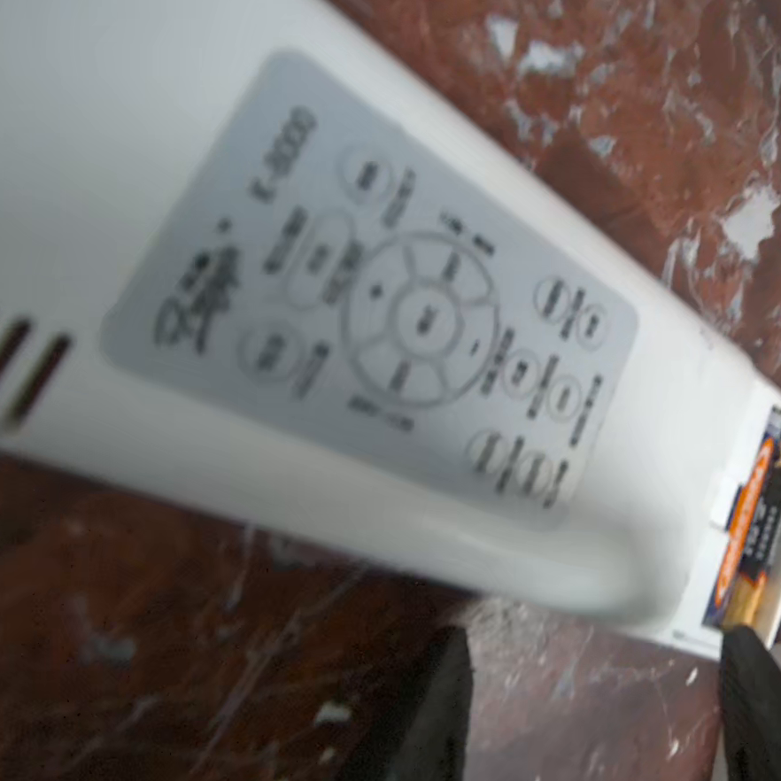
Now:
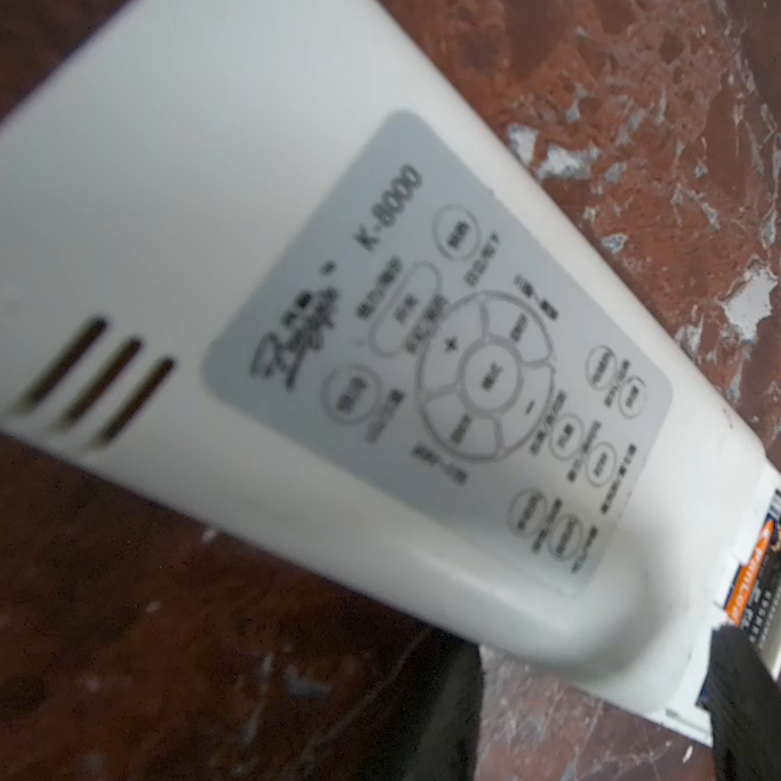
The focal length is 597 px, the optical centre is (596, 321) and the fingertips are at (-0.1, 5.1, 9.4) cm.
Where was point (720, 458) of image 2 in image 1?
[702, 379]
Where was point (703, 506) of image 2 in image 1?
[687, 430]
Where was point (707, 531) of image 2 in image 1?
[694, 455]
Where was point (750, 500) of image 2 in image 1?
[743, 420]
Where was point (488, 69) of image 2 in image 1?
out of view
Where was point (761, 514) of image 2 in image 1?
[757, 432]
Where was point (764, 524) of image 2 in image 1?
[763, 443]
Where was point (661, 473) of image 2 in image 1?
[633, 400]
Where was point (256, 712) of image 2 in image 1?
[240, 577]
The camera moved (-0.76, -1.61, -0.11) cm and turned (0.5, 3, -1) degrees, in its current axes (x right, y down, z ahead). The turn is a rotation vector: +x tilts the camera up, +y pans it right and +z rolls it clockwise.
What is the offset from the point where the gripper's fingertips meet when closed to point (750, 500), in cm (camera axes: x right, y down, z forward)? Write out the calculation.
Match in image 1: (743, 420)
Lens distortion: small
Without the rotation = (743, 420) rotated by (-0.5, -3, 1) degrees = (709, 426)
Parallax in y = 426 - 500 = -74 px
Pixels from centre = 426 - 321 = 105 px
Depth = (focal length * move down - pixels from centre * move ahead) / parallax = (597 * (-1.61) - 105 * (-0.11)) / (-74) = (-961.17 - (-11.55)) / (-74) = -949.62 / (-74) = 12.8 cm
Right of the camera ~ 3.3 cm
Down from the camera ~ 3.6 cm
Offset = (right, down, depth) - fingertips = (3.3, 3.6, 12.8) - (-0.1, 5.1, 9.4) = (3.4, -1.5, 3.4) cm
Between the fingers? no
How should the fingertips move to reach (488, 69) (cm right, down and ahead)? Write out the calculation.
Match in image 1: out of view, so can't triangulate
Depth ~ 9.4 cm
Right of the camera ~ -1.7 cm
Down from the camera ~ -3.7 cm
Offset = (right, down, depth) - fingertips = (-1.7, -3.7, 9.4) - (-0.1, 5.1, 9.4) = (-1.6, -8.8, 0.0) cm
Between the fingers? no
